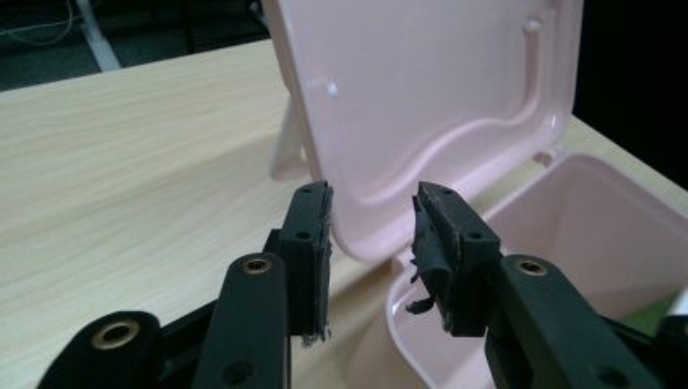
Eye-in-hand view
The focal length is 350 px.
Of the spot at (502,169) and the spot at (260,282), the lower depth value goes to the spot at (260,282).
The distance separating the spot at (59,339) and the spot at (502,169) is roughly 12.7 inches.
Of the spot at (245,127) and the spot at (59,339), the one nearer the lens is the spot at (59,339).
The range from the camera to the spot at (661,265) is 9.6 inches.
